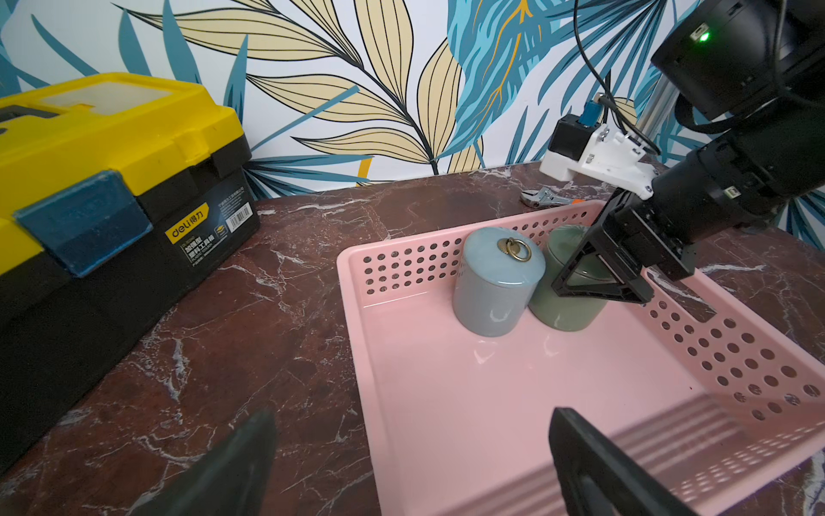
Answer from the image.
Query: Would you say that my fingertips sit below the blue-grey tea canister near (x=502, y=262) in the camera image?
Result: yes
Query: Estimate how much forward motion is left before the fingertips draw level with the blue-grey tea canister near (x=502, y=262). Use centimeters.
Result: 17.5
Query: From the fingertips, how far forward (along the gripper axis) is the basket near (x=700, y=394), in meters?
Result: 0.133
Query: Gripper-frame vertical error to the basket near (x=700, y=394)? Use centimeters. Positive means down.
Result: 15.4
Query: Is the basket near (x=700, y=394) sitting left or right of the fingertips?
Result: right
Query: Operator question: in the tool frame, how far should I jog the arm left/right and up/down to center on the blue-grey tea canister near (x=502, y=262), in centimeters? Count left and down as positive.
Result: -8.4, 3.8
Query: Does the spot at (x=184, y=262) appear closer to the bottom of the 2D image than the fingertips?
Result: no
